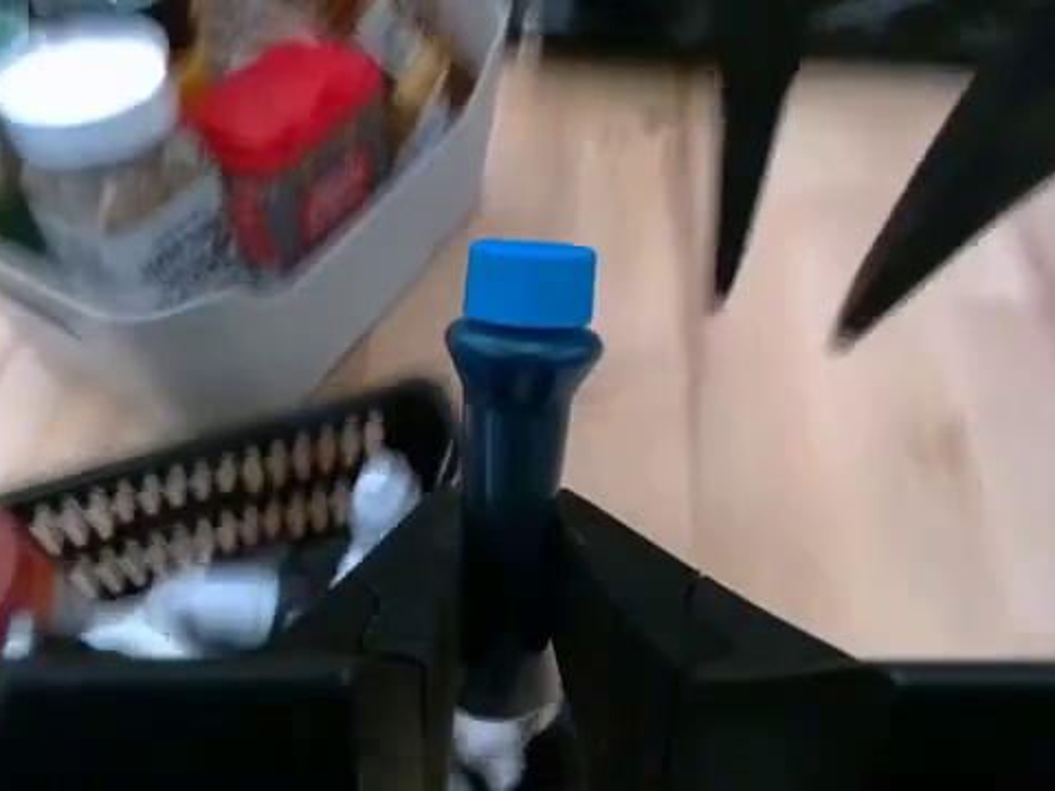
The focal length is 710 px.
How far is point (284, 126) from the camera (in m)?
0.22
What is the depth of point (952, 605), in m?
0.21
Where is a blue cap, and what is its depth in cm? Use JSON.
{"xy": [528, 293], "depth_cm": 8.2}
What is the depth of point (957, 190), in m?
0.14
